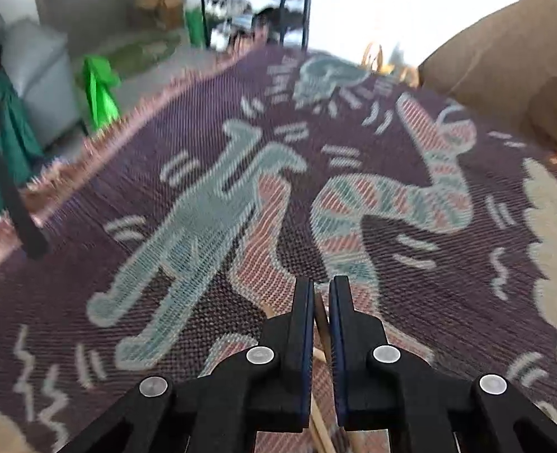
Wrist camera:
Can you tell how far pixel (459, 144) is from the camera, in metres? 0.304 metres
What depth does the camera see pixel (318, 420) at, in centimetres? 17.0 centimetres
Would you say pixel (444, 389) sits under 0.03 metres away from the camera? no
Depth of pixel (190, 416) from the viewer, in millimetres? 69 millimetres
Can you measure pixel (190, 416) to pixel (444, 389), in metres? 0.059 metres
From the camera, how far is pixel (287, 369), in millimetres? 80 millimetres
